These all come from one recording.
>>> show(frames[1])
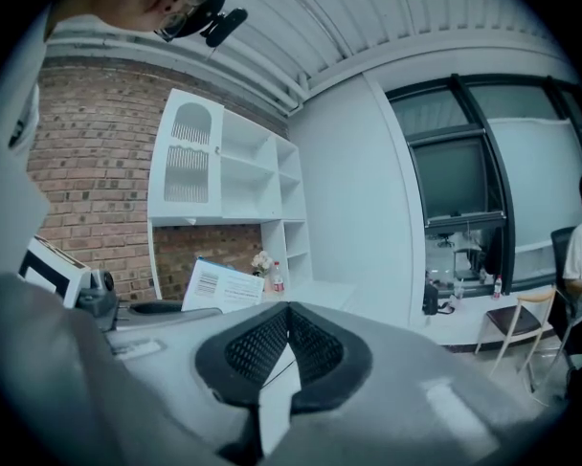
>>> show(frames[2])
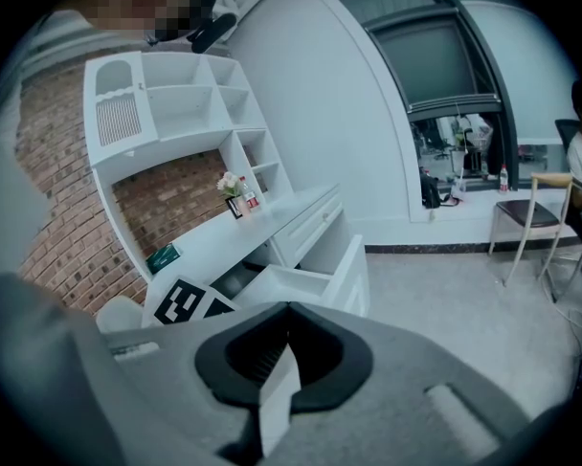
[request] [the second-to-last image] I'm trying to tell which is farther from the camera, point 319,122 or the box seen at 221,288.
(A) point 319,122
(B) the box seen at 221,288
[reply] (A) point 319,122
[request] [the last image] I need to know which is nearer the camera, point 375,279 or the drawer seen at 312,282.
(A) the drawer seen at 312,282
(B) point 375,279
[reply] (A) the drawer seen at 312,282
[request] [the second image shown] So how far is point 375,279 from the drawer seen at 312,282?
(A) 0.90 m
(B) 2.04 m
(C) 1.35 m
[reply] (A) 0.90 m
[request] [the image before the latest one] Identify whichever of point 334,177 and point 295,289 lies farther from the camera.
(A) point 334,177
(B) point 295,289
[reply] (A) point 334,177
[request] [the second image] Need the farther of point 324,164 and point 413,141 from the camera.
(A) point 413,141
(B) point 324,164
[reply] (B) point 324,164
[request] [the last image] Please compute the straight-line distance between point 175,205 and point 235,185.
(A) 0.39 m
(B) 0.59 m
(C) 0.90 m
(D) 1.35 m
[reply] (A) 0.39 m
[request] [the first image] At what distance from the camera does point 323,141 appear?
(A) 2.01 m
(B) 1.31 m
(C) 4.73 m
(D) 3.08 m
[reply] (B) 1.31 m
